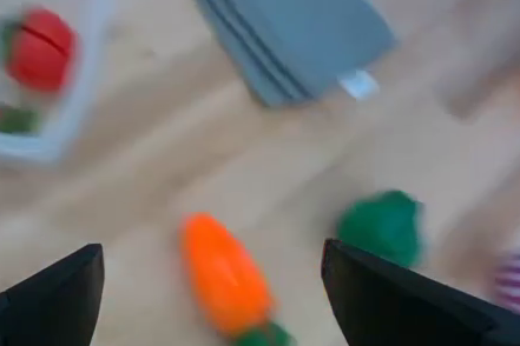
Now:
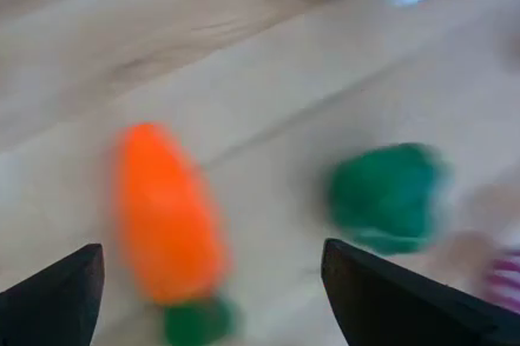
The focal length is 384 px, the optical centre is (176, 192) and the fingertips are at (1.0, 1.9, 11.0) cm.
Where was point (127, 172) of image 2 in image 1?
[191, 246]
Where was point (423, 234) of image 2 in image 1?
[415, 252]
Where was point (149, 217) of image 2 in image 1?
[211, 273]
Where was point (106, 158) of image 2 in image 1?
[173, 241]
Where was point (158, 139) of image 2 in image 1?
[207, 222]
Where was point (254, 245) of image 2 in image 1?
[289, 285]
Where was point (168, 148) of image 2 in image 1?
[214, 227]
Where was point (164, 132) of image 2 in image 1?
[210, 217]
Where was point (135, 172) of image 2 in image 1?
[196, 245]
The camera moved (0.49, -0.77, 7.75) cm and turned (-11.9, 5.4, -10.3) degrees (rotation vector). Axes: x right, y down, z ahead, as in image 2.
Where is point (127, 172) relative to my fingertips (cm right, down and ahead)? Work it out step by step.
In image 1: (191, 246)
Lens distortion: small
Corrected for the turn = (191, 246) rotated by (11.9, -5.4, 10.3) degrees = (152, 165)
Disparity in x = 152 - 127 = 25 px
Pixels from centre = 152 - 176 = -24 px
Depth = (focal length * move right - pixels from centre * move ahead) / disparity = (384 * 0.49 - (-24) * 7.75) / 25 = (188.16 - (-186)) / 25 = 374.16 / 25 = 15.0 cm
Right of the camera = (x - centre x) * depth / focal length = (127 - 176) * 15.0 / 384 = -1.9 cm
Down from the camera = (y - centre y) * depth / focal length = (172 - 192) * 15.0 / 384 = -0.8 cm
Offset = (right, down, depth) - fingertips = (-1.9, -0.8, 15.0) - (1.0, 1.9, 11.0) = (-2.9, -2.7, 4.0) cm
Between the fingers? no
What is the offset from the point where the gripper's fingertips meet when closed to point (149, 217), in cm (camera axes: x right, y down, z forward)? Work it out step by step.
In image 1: (211, 273)
Lens distortion: small
Corrected for the turn = (211, 273) rotated by (11.9, -5.4, 10.3) degrees = (167, 194)
Disparity in y = 194 - 217 = -23 px
Pixels from centre = 194 - 192 = 2 px
Depth = (focal length * move down - pixels from centre * move ahead) / disparity = (384 * (-0.77) - 2 * 7.75) / (-23) = (-295.68 - 15.5) / (-23) = -311.18 / (-23) = 13.5 cm
Right of the camera = (x - centre x) * depth / focal length = (149 - 176) * 13.5 / 384 = -0.9 cm
Down from the camera = (y - centre y) * depth / focal length = (217 - 192) * 13.5 / 384 = 0.9 cm
Offset = (right, down, depth) - fingertips = (-0.9, 0.9, 13.5) - (1.0, 1.9, 11.0) = (-1.9, -1.0, 2.5) cm
Between the fingers? no
